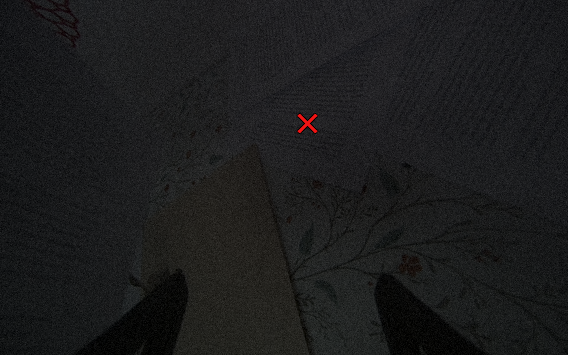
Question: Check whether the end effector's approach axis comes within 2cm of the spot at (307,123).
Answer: No.

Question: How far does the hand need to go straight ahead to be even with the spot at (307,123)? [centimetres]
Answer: Counting only the direction the gripper points, the spot at (307,123) is ahead of the jaw tips by 19.0cm.

